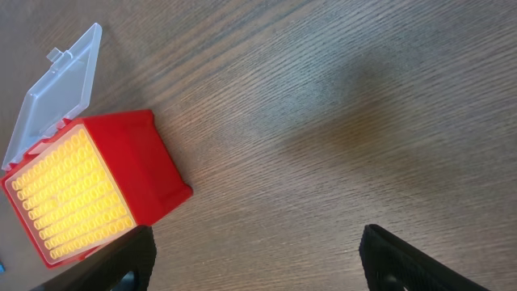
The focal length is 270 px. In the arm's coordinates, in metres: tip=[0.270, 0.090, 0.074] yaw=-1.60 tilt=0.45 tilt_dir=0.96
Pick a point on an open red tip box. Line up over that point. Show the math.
Open red tip box: pixel (89, 194)
Where the gripper would land: (309, 161)
Error right in the image ≈ -0.140 m
Error up in the image ≈ -0.026 m
Image right, in the arm's axes = (cos(yaw), sin(yaw)) = (cos(-1.60), sin(-1.60)) = (-0.029, -1.000)
Image up, in the arm's axes = (-sin(yaw), cos(yaw)) = (1.000, -0.029)
Move = error right × image right + error up × image up = -0.140 × (-0.029, -1.000) + (-0.026) × (1.000, -0.029) = (-0.022, 0.141) m
Target = tip + move = (0.270, 0.090) + (-0.022, 0.141) = (0.248, 0.231) m
Length of the move = √((-0.022)² + 0.141²) = 0.143 m
Lined up to begin with (within 0.02 m)? 0.143 ≥ 0.02, so no
